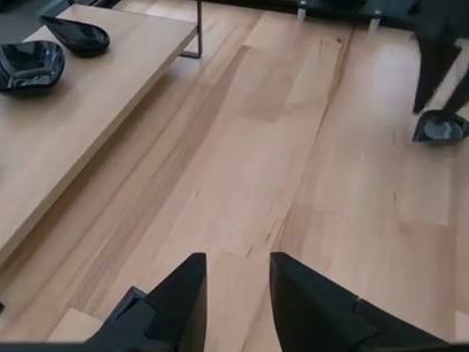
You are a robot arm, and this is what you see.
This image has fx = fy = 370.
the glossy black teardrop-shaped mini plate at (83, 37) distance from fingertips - 41 centimetres
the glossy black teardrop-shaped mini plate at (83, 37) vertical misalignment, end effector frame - up: 9 centimetres
